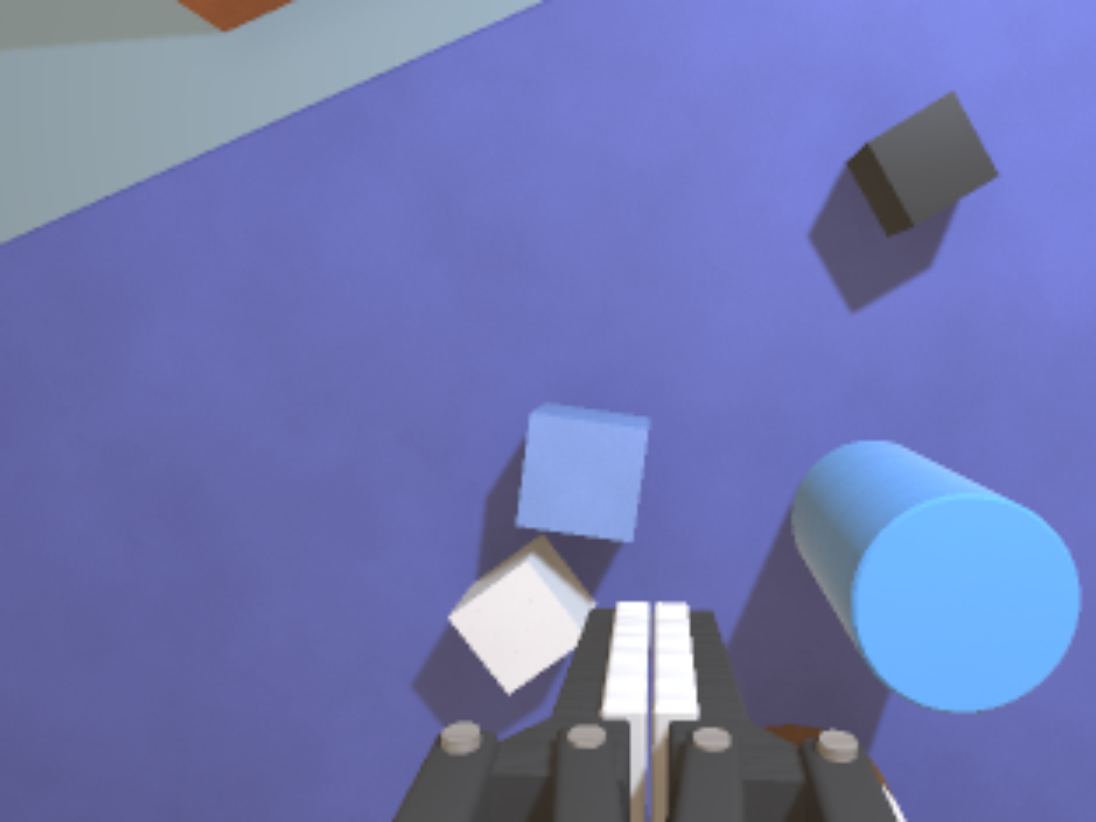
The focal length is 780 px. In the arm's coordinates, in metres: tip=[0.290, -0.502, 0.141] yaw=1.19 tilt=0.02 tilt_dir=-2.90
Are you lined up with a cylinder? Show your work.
Cylinder: at (936, 575)
Where the gripper would land: (656, 540)
Offset right in the picture ≈ 0.056 m
Offset up in the picture ≈ 0.015 m (measured in the arm's xy plane; from this camera angle, the point appears below the landing spot)
Picture right, in the arm's axes = (cos(yaw), sin(yaw)) = (cos(1.19), sin(1.19)) = (0.372, 0.928)
Picture up, in the arm's axes = (-sin(yaw), cos(yaw)) = (-0.928, 0.372)
Move = offset right × picture right + offset up × picture up = 0.056 × (0.372, 0.928) + 0.015 × (-0.928, 0.372) = (0.007, 0.058) m
Target = tip + move = (0.290, -0.502) + (0.007, 0.058) = (0.297, -0.444) m
Length of the move = √(0.007² + 0.058²) = 0.058 m
Lined up (within 0.02 m)? 0.058 ≥ 0.02, so no
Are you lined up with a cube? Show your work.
Cube: at (922, 166)
Where the gripper would land: (656, 540)
Offset right in the picture ≈ 0.065 m
Offset up in the picture ≈ 0.105 m
Picture right, in the arm's axes = (cos(yaw), sin(yaw)) = (cos(1.19), sin(1.19)) = (0.372, 0.928)
Picture up, in the arm's axes = (-sin(yaw), cos(yaw)) = (-0.928, 0.372)
Move = offset right × picture right + offset up × picture up = 0.065 × (0.372, 0.928) + 0.105 × (-0.928, 0.372) = (-0.073, 0.099) m
Target = tip + move = (0.290, -0.502) + (-0.073, 0.099) = (0.217, -0.403) m
Length of the move = √((-0.073)² + 0.099²) = 0.123 m
Lined up (within 0.02 m)? 0.123 ≥ 0.02, so no
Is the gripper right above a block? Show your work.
Block: at (583, 470)
Where the gripper would land: (656, 540)
Offset right in the picture ≈ -0.020 m
Offset up in the picture ≈ 0.025 m
Picture right, in the arm's axes = (cos(yaw), sin(yaw)) = (cos(1.19), sin(1.19)) = (0.372, 0.928)
Picture up, in the arm's axes = (-sin(yaw), cos(yaw)) = (-0.928, 0.372)
Move = offset right × picture right + offset up × picture up = -0.020 × (0.372, 0.928) + 0.025 × (-0.928, 0.372) = (-0.031, -0.009) m
Target = tip + move = (0.290, -0.502) + (-0.031, -0.009) = (0.259, -0.511) m
Length of the move = √((-0.031)² + (-0.009)²) = 0.032 m
Lined up (within 0.02 m)? 0.032 ≥ 0.02, so no
